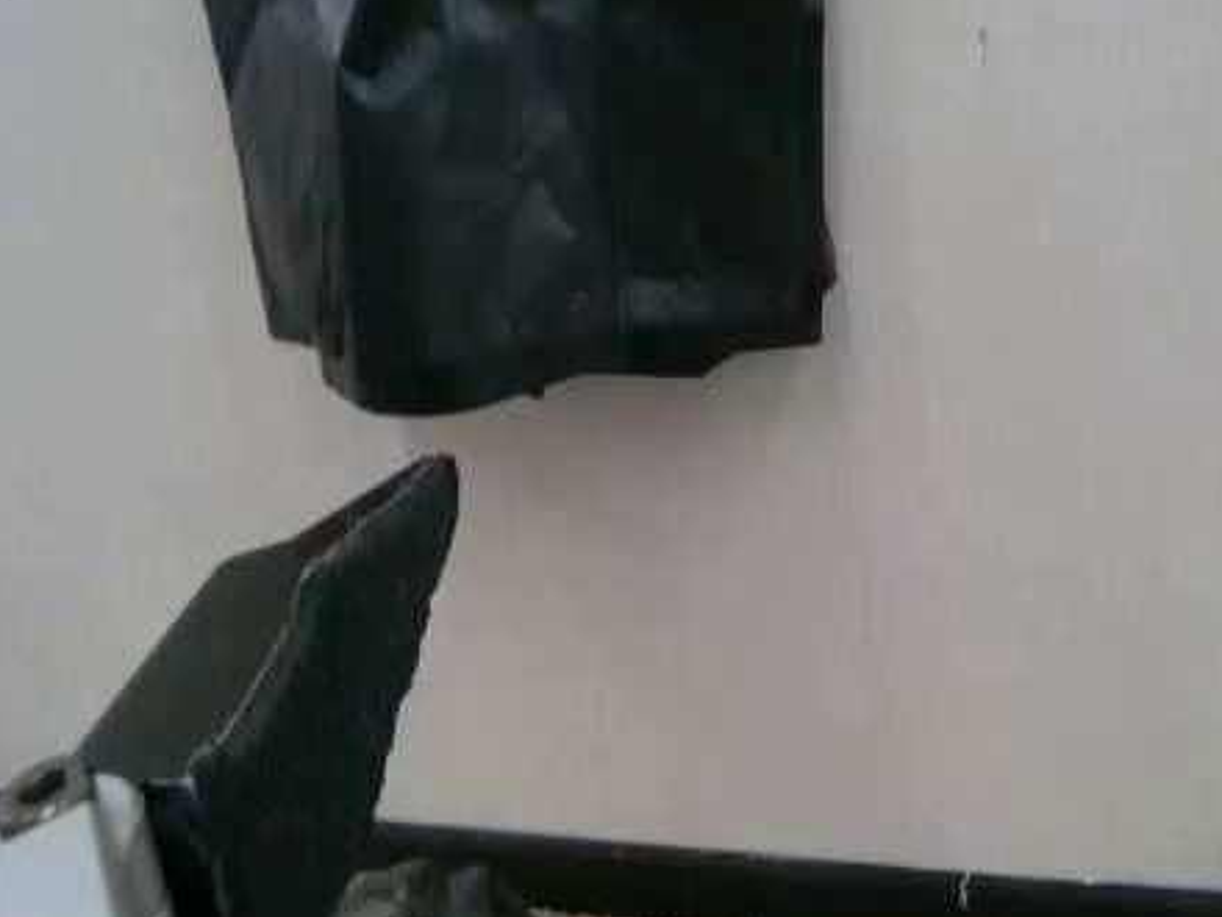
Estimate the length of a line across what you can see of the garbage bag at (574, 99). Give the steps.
Actual size ≈ 26.8 cm
Edge pixels: (230, 108), (822, 94)
Apparent size = √((822 − 230)² + (108 − 94)²) = 592 px
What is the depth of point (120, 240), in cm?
52.2
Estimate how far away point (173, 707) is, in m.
0.076
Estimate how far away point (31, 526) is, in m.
0.622
